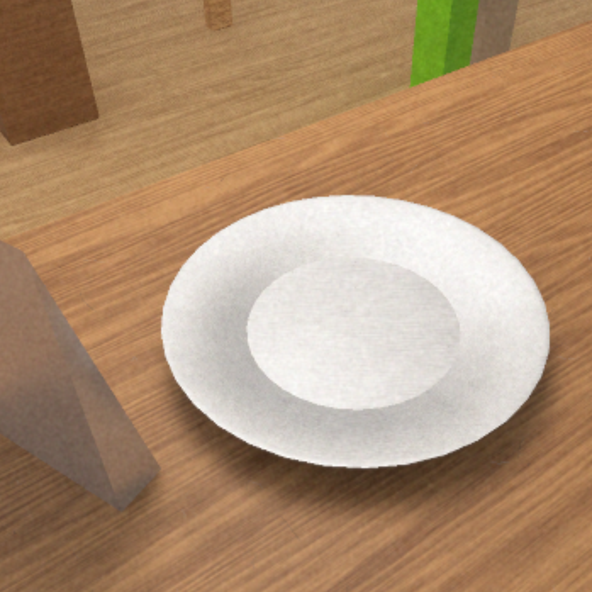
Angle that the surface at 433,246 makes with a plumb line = 70°
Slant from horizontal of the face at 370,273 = 0°
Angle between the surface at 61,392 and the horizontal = 90°
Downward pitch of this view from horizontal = 43°
